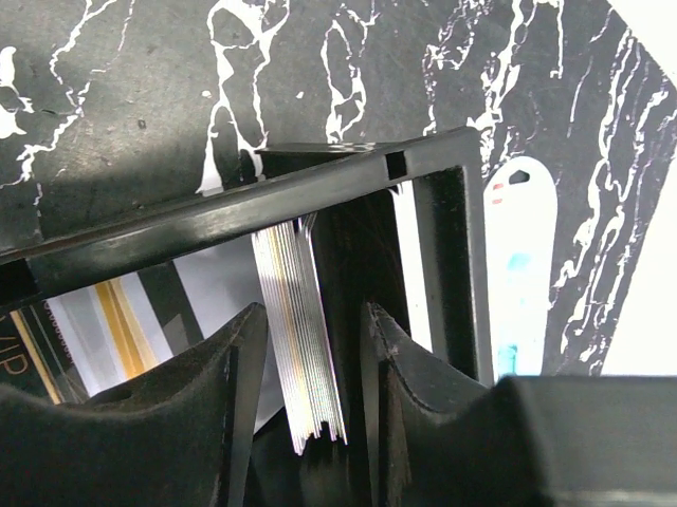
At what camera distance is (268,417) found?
18.7cm

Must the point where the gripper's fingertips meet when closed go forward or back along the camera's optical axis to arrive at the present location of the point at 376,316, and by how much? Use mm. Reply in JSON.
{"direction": "back", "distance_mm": 22}

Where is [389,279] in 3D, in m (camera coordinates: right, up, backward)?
(0.017, -0.009, -0.150)

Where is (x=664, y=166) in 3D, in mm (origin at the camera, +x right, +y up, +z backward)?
(277, 74, -389)

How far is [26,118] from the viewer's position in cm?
13.8

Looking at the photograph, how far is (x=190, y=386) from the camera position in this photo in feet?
0.255

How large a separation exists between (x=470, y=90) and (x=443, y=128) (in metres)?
0.027

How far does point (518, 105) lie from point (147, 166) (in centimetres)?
21.0

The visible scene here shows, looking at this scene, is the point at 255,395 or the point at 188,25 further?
the point at 188,25

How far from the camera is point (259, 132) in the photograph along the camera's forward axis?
0.595 feet

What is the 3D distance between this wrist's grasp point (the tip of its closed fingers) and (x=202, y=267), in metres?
0.051

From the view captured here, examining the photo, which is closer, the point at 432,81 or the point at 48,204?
the point at 48,204

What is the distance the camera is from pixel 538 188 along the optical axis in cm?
29.0

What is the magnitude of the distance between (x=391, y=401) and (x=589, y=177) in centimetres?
31.0

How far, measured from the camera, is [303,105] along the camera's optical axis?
0.623 feet

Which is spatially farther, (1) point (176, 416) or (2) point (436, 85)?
(2) point (436, 85)

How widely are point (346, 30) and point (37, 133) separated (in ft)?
0.410

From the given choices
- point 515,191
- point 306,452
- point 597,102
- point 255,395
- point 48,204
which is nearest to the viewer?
point 255,395

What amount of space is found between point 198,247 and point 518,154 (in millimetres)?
231

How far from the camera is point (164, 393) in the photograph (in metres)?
0.075

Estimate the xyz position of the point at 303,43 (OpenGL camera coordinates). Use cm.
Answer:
(-1.4, 8.4, -18.5)

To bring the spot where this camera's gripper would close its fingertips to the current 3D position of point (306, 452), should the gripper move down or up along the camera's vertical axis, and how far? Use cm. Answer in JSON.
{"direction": "down", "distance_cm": 5.7}

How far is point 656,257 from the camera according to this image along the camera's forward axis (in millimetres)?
416

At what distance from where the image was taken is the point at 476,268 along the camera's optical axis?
0.150 meters

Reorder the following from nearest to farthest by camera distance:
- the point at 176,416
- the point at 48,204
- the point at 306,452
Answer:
the point at 176,416
the point at 48,204
the point at 306,452

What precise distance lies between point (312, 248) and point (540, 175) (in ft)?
0.631

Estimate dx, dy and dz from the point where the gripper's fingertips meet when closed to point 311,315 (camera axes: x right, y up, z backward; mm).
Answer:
(-1, -3, -17)
